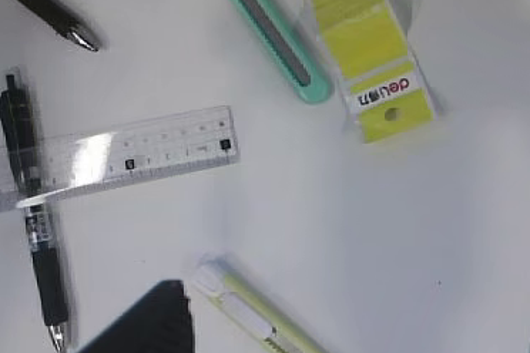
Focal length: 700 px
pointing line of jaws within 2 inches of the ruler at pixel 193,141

Nope.

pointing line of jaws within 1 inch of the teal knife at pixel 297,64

Nope.

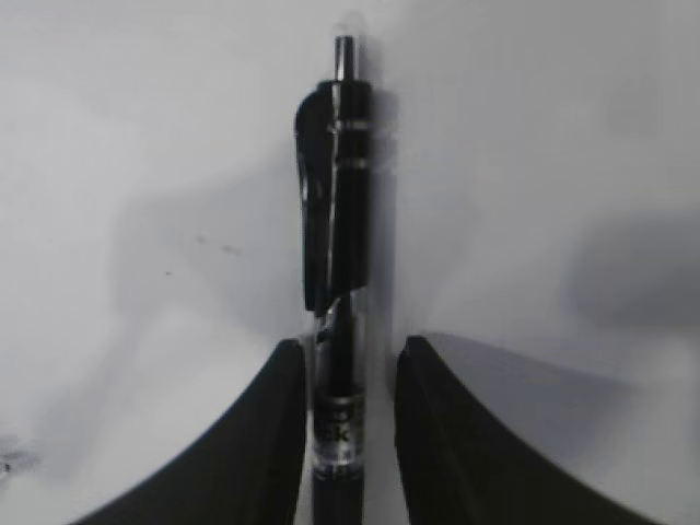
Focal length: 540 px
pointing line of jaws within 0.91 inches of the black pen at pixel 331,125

Nope.

